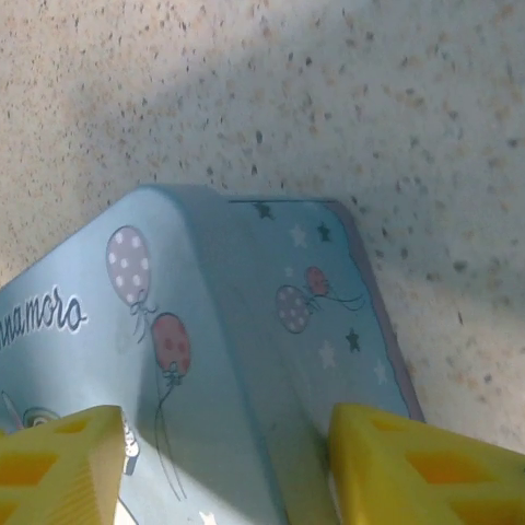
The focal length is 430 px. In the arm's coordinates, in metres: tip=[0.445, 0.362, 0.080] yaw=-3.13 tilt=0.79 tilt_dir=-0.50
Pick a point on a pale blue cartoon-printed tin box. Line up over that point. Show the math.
Pale blue cartoon-printed tin box: at (201, 311)
Spot straight below the gripper: (225, 425)
Error right in the picture ≈ 0.002 m
Error up in the picture ≈ 0.028 m
Picture right, in the arm's axes = (cos(yaw), sin(yaw)) = (cos(-3.13), sin(-3.13)) = (-1.000, -0.012)
Picture up, in the arm's axes = (-sin(yaw), cos(yaw)) = (0.012, -1.000)
Move = error right × picture right + error up × picture up = 0.002 × (-1.000, -0.012) + 0.028 × (0.012, -1.000) = (-0.002, -0.028) m
Target = tip + move = (0.445, 0.362) + (-0.002, -0.028) = (0.443, 0.334) m
Distance to move = √((-0.002)² + (-0.028)²) = 0.028 m
Lined up before moving (within 0.02 m)? 0.028 ≥ 0.02, so no
